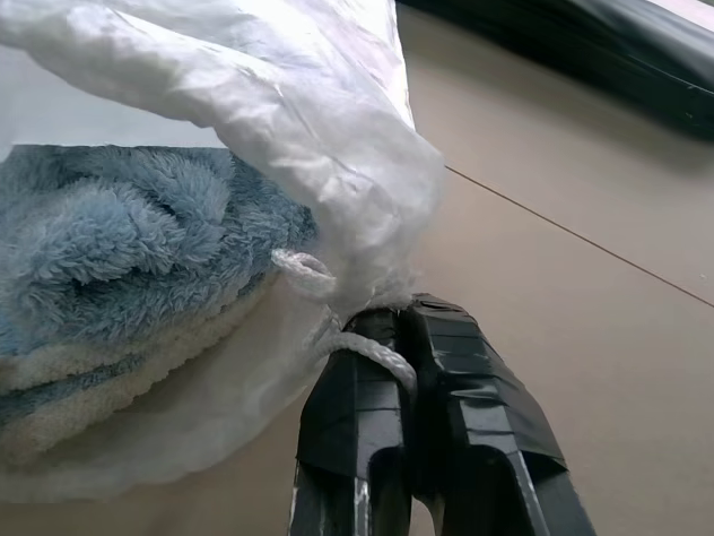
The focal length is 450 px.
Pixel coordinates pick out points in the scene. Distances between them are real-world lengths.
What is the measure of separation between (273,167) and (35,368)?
0.233 ft

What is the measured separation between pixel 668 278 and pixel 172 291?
240mm

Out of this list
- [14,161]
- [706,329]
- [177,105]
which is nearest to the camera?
[177,105]

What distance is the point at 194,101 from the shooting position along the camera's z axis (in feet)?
0.219

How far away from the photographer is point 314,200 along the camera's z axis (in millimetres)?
72

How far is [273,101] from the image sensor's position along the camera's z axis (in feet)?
0.242

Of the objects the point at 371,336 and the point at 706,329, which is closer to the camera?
the point at 371,336

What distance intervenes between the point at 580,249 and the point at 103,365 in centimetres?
21.6

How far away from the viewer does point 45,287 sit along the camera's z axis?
0.081m

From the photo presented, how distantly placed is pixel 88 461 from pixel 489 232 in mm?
185

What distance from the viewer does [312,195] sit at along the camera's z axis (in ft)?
0.235

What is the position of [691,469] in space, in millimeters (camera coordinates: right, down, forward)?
(124, 75, 168)

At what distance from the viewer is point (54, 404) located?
10.5 cm

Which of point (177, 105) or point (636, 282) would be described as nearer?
point (177, 105)

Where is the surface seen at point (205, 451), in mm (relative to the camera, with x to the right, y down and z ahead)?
(-40, 48, 116)

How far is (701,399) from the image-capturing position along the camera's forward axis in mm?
189

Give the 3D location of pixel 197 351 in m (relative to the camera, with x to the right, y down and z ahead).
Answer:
(-0.044, 0.023, 0.122)

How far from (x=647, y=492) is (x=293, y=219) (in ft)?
0.521

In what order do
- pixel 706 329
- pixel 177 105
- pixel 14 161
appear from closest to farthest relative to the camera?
pixel 177 105
pixel 14 161
pixel 706 329

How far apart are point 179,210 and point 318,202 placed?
0.112ft

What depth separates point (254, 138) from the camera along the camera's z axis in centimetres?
6.9

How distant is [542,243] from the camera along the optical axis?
22.6 centimetres

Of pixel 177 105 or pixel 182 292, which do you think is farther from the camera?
pixel 182 292
